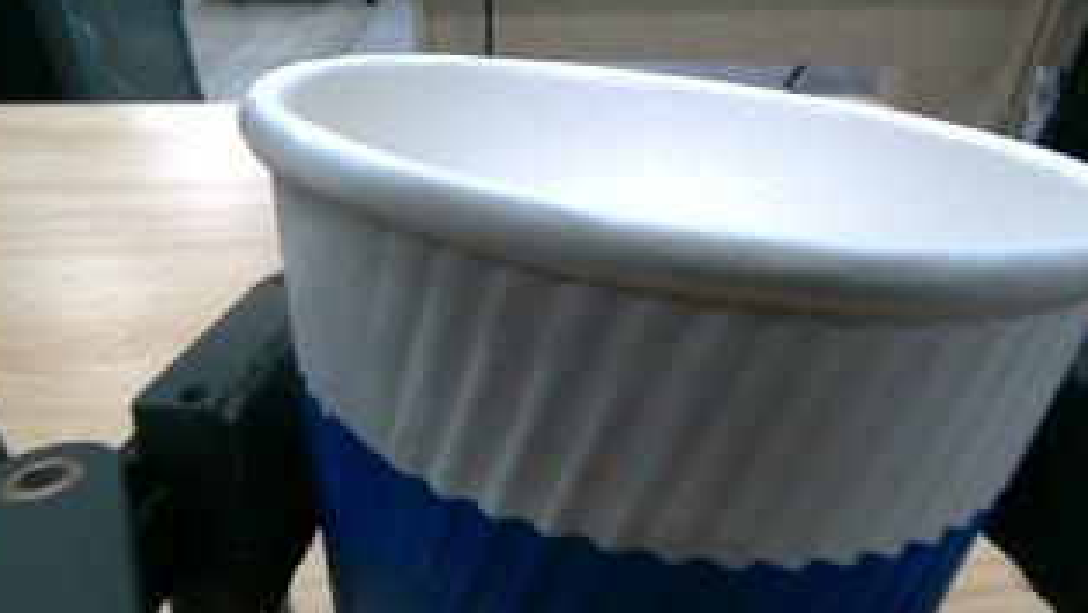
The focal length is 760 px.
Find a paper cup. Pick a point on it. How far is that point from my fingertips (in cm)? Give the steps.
Where the fingertips would meet: at (632, 303), depth ≈ 11.2 cm
Paper cup: at (691, 365), depth ≈ 4.7 cm
Forward = object depth − fingertip depth = 4.7 − 11.2 = -6.5 cm
Right of the fingertips ≈ -0.1 cm
Down from the fingertips ≈ 0.0 cm
Total distance = √(forward² + right² + down²) = √((-6.5)² + (-0.1)² + 0.0²) = 6.5 cm
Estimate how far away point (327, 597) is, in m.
0.147
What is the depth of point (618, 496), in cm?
5.2
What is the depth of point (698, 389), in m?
0.048
